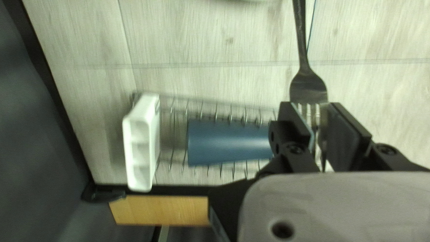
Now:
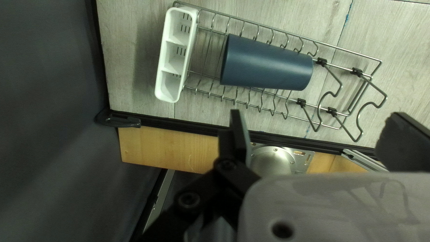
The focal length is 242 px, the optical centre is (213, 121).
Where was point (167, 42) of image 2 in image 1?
[130, 142]
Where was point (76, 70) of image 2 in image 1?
[53, 164]
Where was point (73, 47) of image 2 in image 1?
[46, 145]
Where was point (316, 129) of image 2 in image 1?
hidden
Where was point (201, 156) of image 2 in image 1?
[190, 211]
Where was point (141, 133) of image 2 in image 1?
[129, 200]
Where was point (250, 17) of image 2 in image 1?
[209, 93]
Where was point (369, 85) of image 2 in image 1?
hidden
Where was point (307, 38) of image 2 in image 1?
[266, 108]
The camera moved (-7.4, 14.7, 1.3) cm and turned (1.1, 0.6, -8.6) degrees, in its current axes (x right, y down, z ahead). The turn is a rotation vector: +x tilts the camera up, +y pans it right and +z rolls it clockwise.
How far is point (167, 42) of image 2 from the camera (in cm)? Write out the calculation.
In image 1: (130, 142)
Lens distortion: small
Corrected for the turn = (130, 142) rotated by (-1.1, -0.6, 8.6) degrees = (124, 134)
Parallax in y = 134 - 42 = 92 px
Pixels from centre = 134 - 121 = 13 px
Depth = (focal length * move down - pixels from centre * move ahead) / parallax = (242 * 14.7 - 13 * 1.3) / 92 = (3557.4 - 16.9) / 92 = 3540.5 / 92 = 38.5 cm
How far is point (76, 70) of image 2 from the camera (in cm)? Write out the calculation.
In image 1: (53, 164)
Lens distortion: small
Corrected for the turn = (53, 164) rotated by (-1.1, -0.6, 8.6) degrees = (44, 144)
Parallax in y = 144 - 70 = 74 px
Pixels from centre = 144 - 121 = 23 px
Depth = (focal length * move down - pixels from centre * move ahead) / parallax = (242 * 14.7 - 23 * 1.3) / 74 = (3557.4 - 29.9) / 74 = 3527.5 / 74 = 47.7 cm
